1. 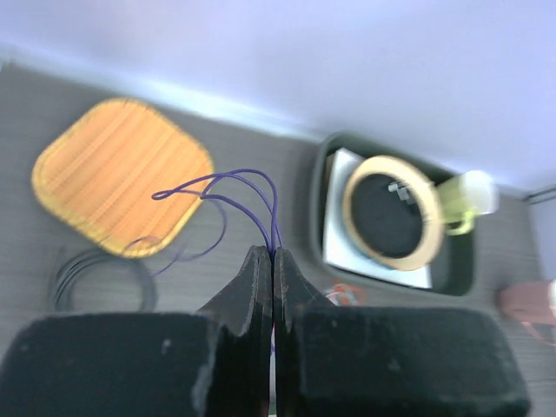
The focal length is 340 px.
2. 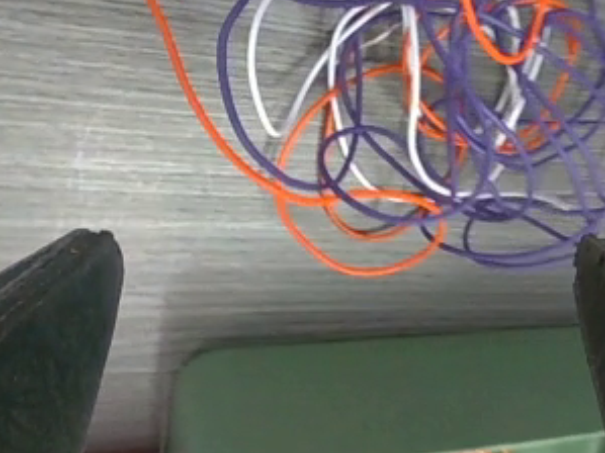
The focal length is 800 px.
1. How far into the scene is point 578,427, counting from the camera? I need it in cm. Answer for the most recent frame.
Point 578,427 sits about 24.0 cm away.
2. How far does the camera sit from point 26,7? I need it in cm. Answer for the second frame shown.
I'd say 20.0 cm.
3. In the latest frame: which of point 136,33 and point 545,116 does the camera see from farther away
point 545,116
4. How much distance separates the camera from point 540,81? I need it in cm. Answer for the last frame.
Somewhere near 24.8 cm.
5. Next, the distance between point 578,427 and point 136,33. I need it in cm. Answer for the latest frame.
~17.2 cm
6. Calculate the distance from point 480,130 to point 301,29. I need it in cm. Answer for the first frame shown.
Looks like 40.7 cm.
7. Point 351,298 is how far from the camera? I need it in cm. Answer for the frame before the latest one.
I'd estimate 57.6 cm.
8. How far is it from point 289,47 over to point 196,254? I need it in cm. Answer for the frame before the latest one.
roughly 31.6 cm
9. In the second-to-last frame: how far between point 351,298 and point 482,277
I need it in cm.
The distance is about 33.2 cm.
